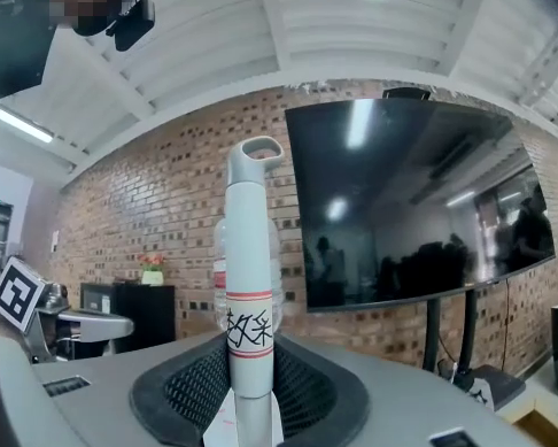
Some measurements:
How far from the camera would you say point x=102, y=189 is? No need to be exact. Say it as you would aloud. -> one hundred twenty-seven centimetres
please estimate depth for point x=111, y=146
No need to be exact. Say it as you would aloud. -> one hundred forty-four centimetres
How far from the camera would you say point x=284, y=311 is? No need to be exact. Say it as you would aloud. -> eighty centimetres
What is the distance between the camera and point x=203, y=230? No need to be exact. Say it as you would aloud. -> ninety-eight centimetres
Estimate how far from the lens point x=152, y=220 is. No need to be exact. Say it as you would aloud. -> one hundred five centimetres
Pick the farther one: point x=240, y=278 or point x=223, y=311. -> point x=223, y=311
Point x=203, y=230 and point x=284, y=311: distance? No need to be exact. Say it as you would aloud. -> sixty-six centimetres
